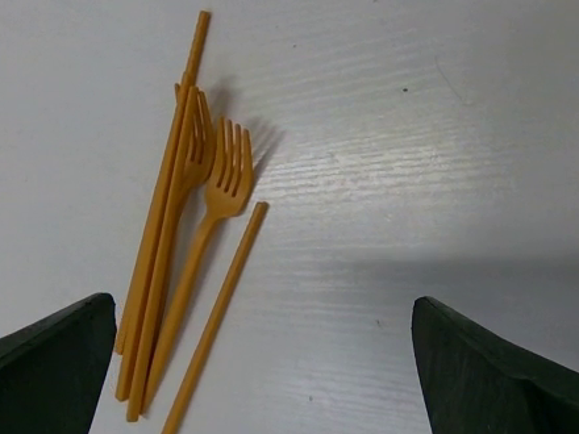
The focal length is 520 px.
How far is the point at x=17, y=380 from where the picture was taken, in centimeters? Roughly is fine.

9 cm

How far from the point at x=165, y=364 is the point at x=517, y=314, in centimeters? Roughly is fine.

18 cm

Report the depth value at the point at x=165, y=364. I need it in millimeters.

275 mm

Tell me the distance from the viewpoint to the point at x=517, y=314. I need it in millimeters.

189 mm

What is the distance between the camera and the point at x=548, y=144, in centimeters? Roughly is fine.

18 cm

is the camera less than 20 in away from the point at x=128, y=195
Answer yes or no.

Yes

